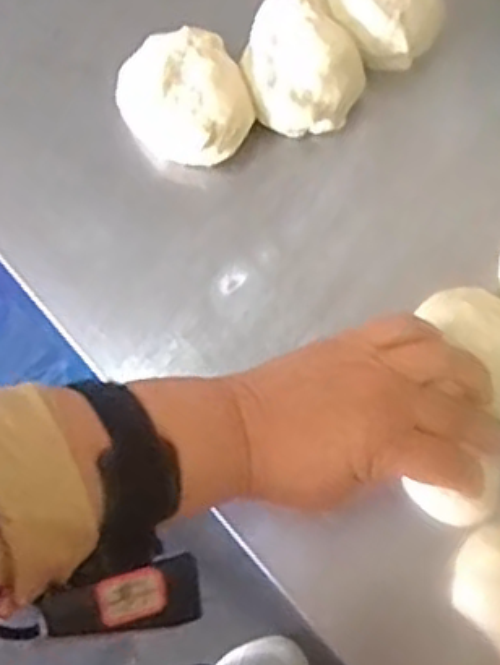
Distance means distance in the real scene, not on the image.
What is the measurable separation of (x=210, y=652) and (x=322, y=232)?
81.6cm

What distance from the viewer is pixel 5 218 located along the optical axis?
1.856ft

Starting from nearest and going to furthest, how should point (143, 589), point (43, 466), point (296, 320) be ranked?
point (43, 466)
point (143, 589)
point (296, 320)

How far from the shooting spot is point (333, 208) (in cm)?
53.9

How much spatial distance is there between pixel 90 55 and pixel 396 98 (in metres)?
0.187

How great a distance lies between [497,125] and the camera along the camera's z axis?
21.49 inches

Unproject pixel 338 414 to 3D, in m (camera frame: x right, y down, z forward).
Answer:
(0.039, 0.036, 0.412)

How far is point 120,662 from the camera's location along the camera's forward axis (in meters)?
1.270

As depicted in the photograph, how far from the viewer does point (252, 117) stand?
53.5cm

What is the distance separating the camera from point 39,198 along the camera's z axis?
22.34 inches

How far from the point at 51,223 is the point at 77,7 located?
0.456 ft

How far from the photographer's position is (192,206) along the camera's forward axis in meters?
0.554

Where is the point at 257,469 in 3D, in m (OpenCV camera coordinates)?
(0.003, 0.060, 0.415)

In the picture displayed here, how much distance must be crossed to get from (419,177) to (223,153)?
11.2 cm

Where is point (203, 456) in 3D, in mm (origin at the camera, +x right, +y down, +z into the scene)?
(-19, 53, 403)

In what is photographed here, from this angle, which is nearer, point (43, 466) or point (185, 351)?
point (43, 466)

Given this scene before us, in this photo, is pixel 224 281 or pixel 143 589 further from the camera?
pixel 224 281

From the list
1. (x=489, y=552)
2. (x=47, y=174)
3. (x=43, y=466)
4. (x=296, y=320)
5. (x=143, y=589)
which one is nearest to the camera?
(x=43, y=466)

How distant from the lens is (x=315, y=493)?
415mm

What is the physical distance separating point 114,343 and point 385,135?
0.195 m

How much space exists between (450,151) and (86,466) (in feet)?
0.956

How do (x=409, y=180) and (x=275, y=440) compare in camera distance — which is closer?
(x=275, y=440)

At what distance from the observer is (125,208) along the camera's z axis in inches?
22.01
